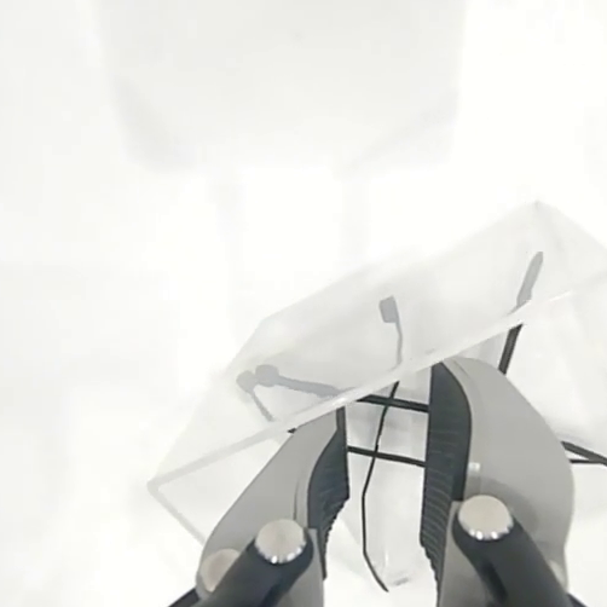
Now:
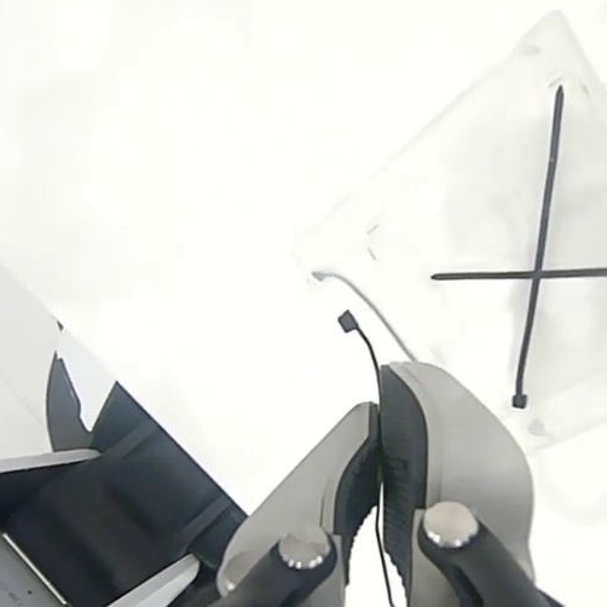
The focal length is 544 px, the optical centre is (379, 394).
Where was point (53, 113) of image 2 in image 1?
out of view
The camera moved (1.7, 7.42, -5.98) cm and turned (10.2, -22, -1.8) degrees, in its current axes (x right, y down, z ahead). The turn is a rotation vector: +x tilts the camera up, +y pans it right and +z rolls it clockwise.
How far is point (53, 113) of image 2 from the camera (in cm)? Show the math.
In image 1: out of view, so can't triangulate
Depth by eye: about 24.2 cm
